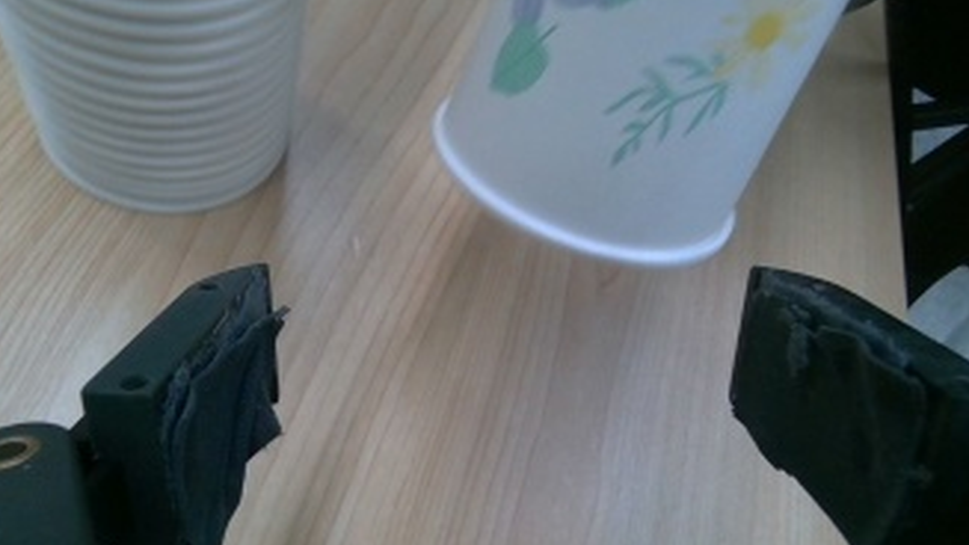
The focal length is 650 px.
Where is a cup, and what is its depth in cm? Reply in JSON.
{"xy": [152, 28], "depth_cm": 12.8}
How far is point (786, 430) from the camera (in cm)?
8.0
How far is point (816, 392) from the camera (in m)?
0.076
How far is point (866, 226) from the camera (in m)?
0.270
